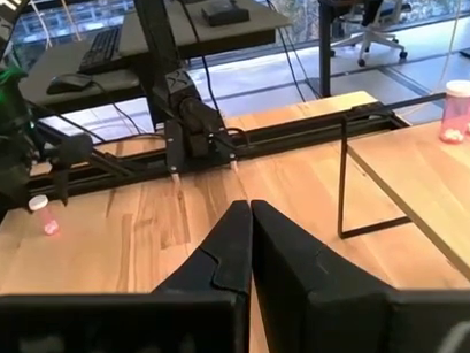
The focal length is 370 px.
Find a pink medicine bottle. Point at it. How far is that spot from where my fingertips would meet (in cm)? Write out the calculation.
Where the fingertips would meet: at (254, 214), depth ≈ 10.9 cm
Pink medicine bottle: at (460, 87), depth ≈ 36.4 cm
Ahead = object depth - fingertip depth = 36.4 - 10.9 = 25.5 cm
Right of the fingertips ≈ 22.7 cm
Down from the fingertips ≈ -8.0 cm
Distance = √(ahead² + right² + down²) = √(25.5² + 22.7² + (-8.0)²) = 35.1 cm
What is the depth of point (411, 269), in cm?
43.5
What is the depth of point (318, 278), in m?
0.062
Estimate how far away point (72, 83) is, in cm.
92.9
